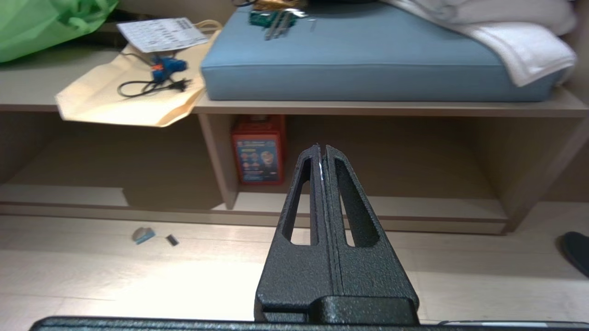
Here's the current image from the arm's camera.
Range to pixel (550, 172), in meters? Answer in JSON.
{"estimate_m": 0.69}
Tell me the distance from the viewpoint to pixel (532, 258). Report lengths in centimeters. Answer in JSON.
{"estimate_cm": 81}
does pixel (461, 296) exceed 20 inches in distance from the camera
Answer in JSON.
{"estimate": true}
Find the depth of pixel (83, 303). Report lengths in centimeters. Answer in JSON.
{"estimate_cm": 76}
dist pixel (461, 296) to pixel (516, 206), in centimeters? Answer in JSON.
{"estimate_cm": 28}
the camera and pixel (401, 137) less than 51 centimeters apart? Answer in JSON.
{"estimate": false}
